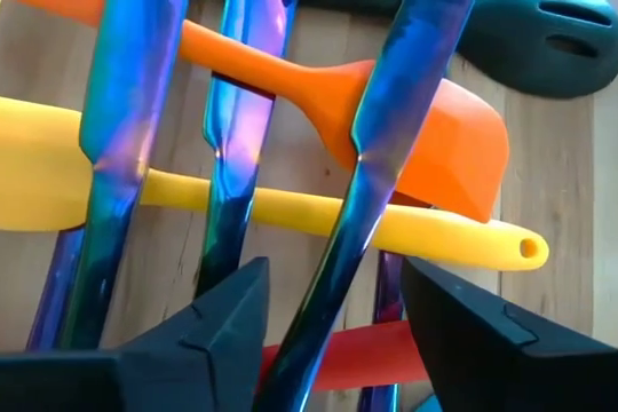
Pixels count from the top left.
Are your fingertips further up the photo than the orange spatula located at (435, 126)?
No.
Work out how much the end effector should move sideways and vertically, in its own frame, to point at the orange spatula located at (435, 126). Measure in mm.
You'd move 30mm to the right and 38mm up.
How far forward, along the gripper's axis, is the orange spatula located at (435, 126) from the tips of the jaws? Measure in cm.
About 2.0cm along the axis.
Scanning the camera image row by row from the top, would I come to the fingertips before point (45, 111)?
No.
